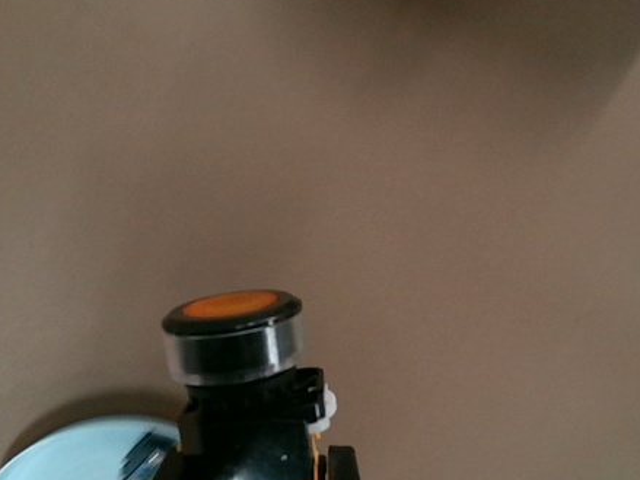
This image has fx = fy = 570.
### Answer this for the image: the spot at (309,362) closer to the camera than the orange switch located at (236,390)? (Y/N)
N

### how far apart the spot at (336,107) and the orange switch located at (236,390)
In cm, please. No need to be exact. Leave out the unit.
23

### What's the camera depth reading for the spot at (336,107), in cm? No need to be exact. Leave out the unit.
33

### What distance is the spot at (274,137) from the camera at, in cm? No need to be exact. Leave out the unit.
33

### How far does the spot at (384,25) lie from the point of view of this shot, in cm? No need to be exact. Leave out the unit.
33

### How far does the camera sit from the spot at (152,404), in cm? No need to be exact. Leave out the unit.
37

